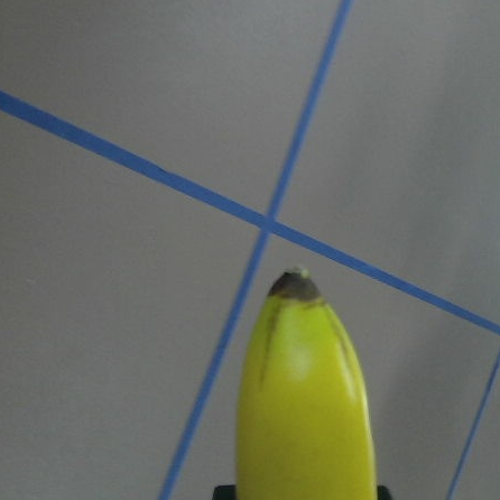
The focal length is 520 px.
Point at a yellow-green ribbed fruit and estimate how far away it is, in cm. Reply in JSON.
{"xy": [305, 448], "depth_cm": 13.4}
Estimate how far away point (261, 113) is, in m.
0.392
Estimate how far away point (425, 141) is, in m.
0.497
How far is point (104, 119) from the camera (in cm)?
33.0
